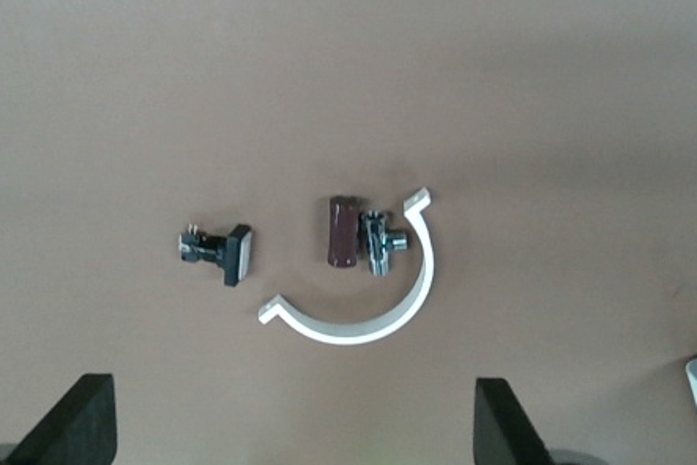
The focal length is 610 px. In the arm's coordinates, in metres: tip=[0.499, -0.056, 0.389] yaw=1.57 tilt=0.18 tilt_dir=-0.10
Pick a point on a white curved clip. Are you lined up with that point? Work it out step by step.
White curved clip: at (347, 334)
Spot straight below the gripper: (328, 132)
Gap right in the picture ≈ 0.014 m
Gap up in the picture ≈ -0.196 m
Picture right, in the arm's axes = (cos(yaw), sin(yaw)) = (cos(1.57), sin(1.57)) = (0.001, 1.000)
Picture up, in the arm's axes = (-sin(yaw), cos(yaw)) = (-1.000, 0.001)
Move = gap right × picture right + gap up × picture up = 0.014 × (0.001, 1.000) + (-0.196) × (-1.000, 0.001) = (0.196, 0.014) m
New position = tip + move = (0.499, -0.056) + (0.196, 0.014) = (0.695, -0.042) m
Length of the move = √(0.196² + 0.014²) = 0.196 m
Lined up (within 0.02 m)? 0.196 ≥ 0.02, so no
